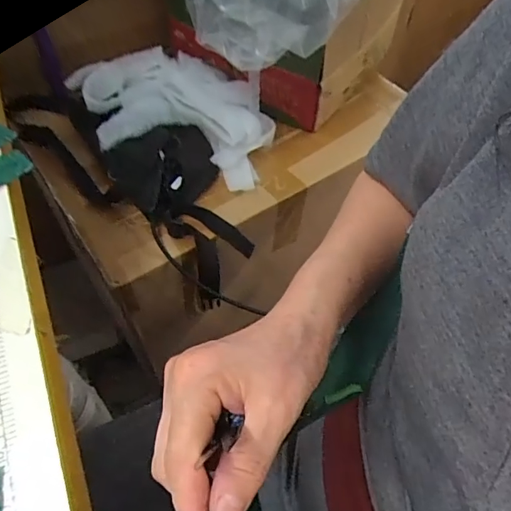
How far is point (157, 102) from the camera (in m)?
0.61
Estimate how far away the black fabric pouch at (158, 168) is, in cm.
63.4
